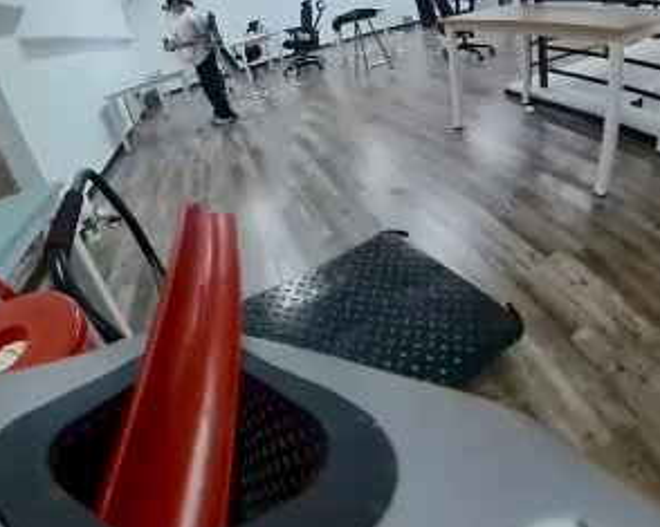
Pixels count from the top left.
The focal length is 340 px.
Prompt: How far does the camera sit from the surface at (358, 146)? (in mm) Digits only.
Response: 2330

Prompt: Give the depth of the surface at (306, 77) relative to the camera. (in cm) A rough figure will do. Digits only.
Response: 449

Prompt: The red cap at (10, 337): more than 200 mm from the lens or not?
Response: no

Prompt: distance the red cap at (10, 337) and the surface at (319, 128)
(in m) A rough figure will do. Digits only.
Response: 2.88

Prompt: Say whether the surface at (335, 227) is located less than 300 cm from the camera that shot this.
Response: yes

